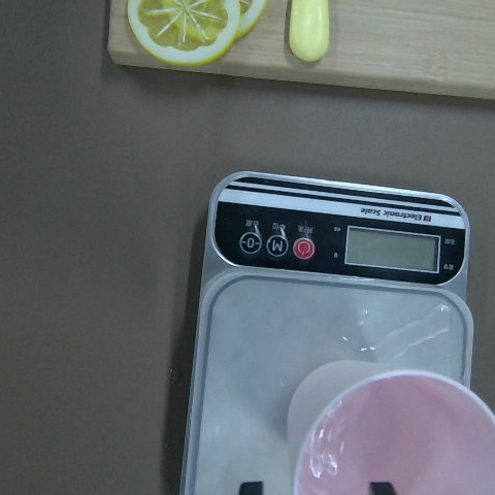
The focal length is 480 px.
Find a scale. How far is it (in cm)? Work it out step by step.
Position in the image: (326, 272)
Edge pixels: (197, 331), (470, 358)
Size in the image = √((470 − 197)² + (358 − 331)²) = 274 px
Real size ≈ 14.2 cm
Depth = focal length × real size ÷ size in the image = 480 × 14.2 ÷ 274 = 24.9 cm
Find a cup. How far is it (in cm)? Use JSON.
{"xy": [408, 432], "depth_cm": 22.3}
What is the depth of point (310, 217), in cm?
26.2
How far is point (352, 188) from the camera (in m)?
0.266
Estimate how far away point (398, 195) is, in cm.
26.9
